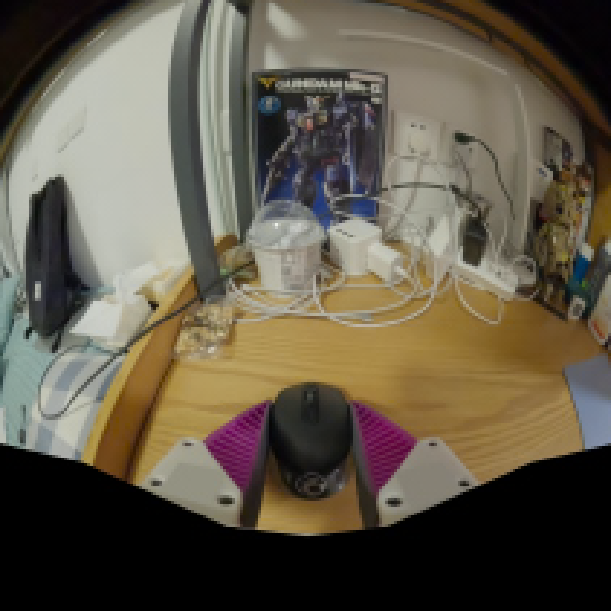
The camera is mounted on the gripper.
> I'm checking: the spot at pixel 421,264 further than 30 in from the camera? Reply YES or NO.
NO
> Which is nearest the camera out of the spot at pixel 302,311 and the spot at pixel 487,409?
The spot at pixel 487,409
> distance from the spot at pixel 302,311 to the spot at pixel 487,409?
About 9.4 in
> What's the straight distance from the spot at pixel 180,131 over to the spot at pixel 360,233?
About 10.4 in
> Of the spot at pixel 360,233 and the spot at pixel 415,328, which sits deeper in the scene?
The spot at pixel 360,233
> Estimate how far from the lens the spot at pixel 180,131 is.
About 7.2 in
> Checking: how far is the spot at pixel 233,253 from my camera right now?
About 14.3 in
